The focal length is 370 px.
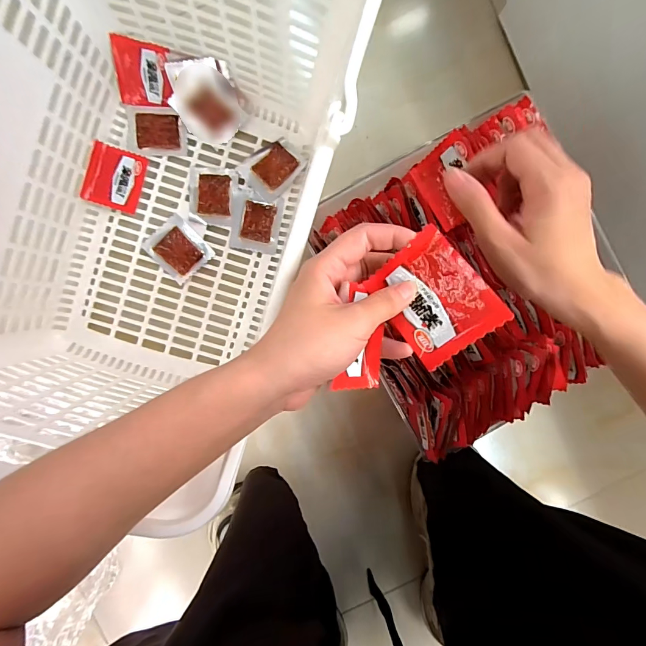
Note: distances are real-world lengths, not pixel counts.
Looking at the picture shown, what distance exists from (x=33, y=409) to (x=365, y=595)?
0.461 metres

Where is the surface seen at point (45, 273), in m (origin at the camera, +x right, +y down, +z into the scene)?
(-0.308, -0.055, 0.411)

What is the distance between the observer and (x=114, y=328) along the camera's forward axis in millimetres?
454

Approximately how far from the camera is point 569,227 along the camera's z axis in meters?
0.235

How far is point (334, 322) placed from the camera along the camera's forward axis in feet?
0.655

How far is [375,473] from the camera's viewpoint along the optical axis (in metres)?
0.493

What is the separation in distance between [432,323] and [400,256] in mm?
48

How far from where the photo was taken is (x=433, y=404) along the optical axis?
0.386 meters

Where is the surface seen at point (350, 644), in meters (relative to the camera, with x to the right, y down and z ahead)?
(0.036, 0.413, 0.476)

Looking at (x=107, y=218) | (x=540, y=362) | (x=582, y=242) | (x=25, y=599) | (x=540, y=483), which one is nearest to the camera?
(x=25, y=599)

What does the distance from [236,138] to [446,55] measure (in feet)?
0.985

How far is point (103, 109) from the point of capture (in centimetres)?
41.9

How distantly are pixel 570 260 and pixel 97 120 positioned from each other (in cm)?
48.7

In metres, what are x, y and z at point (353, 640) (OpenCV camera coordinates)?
(0.040, 0.411, 0.479)

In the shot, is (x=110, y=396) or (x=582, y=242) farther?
(x=110, y=396)

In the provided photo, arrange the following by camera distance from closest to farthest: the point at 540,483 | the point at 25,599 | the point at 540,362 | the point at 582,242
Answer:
the point at 25,599, the point at 582,242, the point at 540,362, the point at 540,483

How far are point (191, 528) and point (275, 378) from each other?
12.5 centimetres

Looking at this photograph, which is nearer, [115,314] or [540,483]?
[115,314]

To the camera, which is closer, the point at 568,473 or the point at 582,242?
the point at 582,242

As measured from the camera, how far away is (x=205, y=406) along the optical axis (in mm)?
202

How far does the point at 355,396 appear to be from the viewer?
1.601 feet

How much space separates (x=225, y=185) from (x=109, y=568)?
0.500m

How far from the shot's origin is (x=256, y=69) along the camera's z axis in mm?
394
